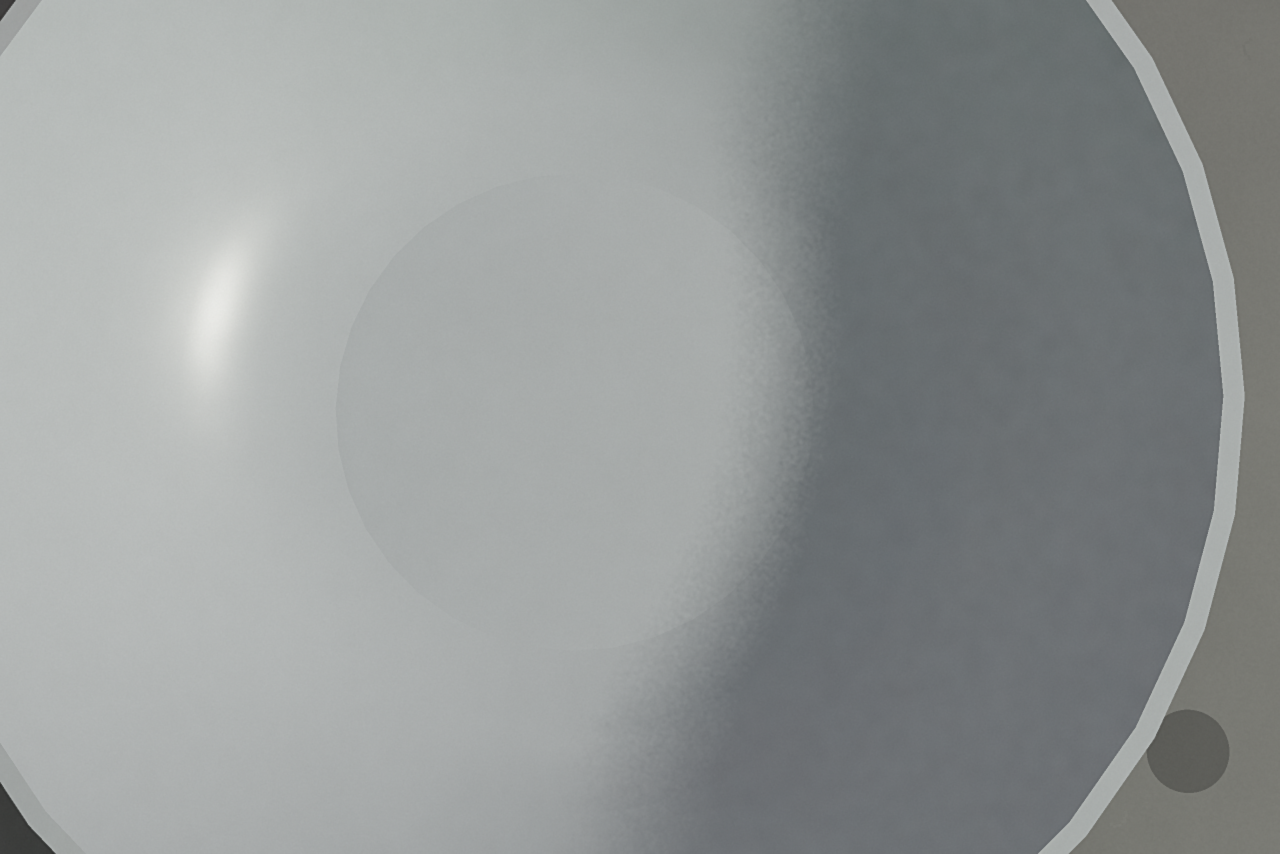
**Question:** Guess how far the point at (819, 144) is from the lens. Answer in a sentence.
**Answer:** It's about 32.6cm away.

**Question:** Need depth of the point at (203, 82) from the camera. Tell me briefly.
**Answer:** Roughly 31.1cm from the viewpoint.

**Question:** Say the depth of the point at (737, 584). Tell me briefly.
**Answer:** Roughly 32.8cm from the viewpoint.

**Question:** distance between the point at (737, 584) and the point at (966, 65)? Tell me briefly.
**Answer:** Just about 9.2cm.

